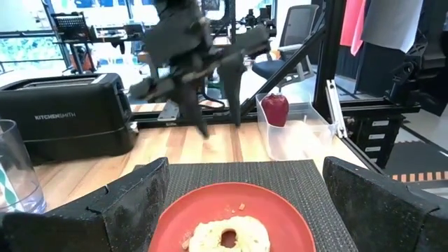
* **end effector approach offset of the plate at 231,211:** 7 in
